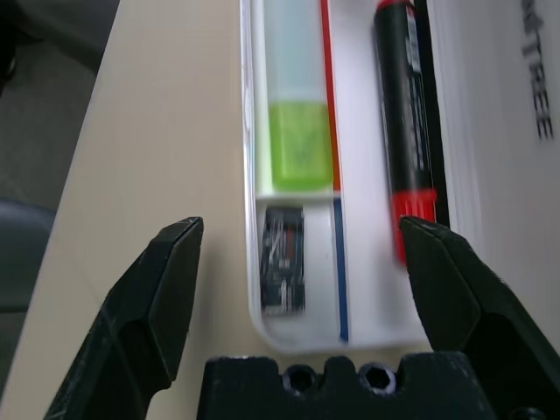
* **pixel [359, 115] distance from viewpoint (cm):** 15.8
* **distant one of pixel [444, 271], pixel [38, 224]:** pixel [38, 224]
* **pixel [158, 66] distance to camera (cm):** 15.2
* **closer to camera (pixel [465, 397] vs pixel [440, 188]):** pixel [465, 397]
* **pixel [66, 101] z distance from camera (cm):** 87.9
* **point-to-point distance pixel [444, 271]–pixel [158, 66] (cm):** 13.9
